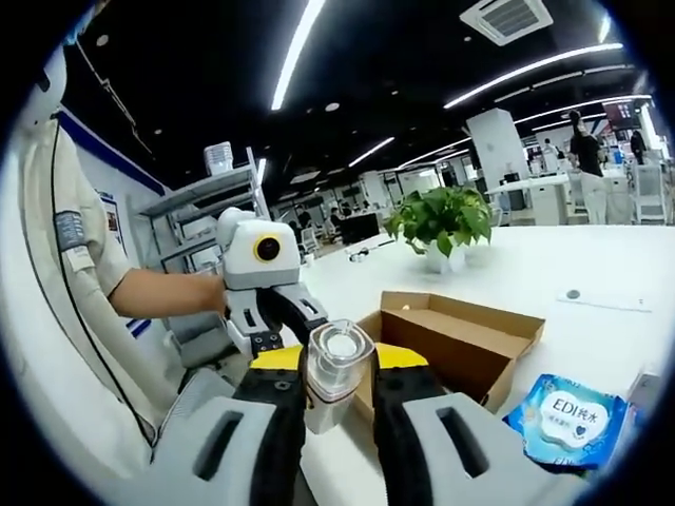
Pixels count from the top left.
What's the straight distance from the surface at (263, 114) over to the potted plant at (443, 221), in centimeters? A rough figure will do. 297 centimeters.
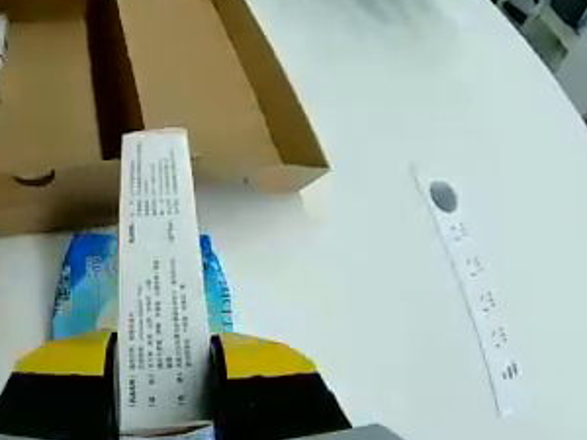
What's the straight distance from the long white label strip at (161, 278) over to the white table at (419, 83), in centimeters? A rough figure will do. 52 centimeters.
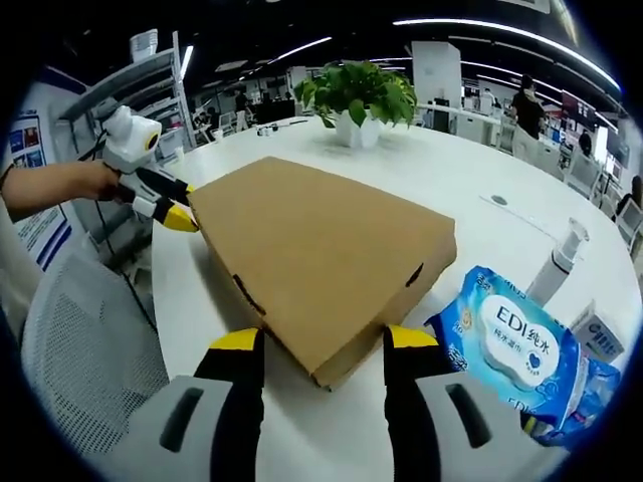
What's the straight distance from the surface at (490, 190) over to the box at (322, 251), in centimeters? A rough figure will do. 46 centimeters.
